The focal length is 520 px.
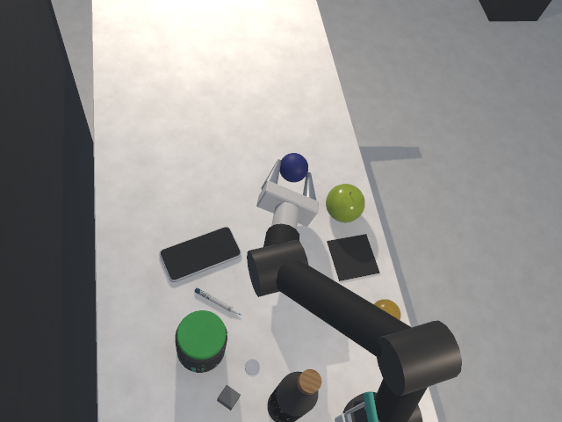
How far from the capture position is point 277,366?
90.7cm

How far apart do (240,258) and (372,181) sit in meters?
1.345

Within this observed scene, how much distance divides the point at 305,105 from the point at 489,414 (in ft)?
4.425

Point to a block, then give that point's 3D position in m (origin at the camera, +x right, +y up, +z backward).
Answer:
(228, 397), at (-0.085, -0.304, -0.842)

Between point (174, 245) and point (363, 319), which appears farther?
point (174, 245)

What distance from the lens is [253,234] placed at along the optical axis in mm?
1022

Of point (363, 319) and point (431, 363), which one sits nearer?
point (431, 363)

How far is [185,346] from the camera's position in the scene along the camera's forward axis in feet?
2.632

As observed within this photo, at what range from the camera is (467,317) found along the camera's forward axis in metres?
1.990

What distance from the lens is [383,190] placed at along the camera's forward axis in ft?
7.272

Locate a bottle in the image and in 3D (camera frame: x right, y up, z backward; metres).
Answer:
(294, 396), at (0.019, -0.257, -0.717)

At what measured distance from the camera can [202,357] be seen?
799 mm

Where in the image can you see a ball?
(293, 167)

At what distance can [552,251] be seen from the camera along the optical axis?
2193 mm

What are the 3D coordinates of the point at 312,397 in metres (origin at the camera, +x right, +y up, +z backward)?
(0.044, -0.263, -0.724)

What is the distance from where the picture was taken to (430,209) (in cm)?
220.4

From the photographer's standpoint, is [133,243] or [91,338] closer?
[133,243]

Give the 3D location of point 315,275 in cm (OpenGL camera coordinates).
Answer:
(5.1, -9.5, -75.7)

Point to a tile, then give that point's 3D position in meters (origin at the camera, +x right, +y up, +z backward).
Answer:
(353,257), at (0.145, -0.092, -1.025)

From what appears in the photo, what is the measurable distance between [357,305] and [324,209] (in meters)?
0.395

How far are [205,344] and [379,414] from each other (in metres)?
0.282
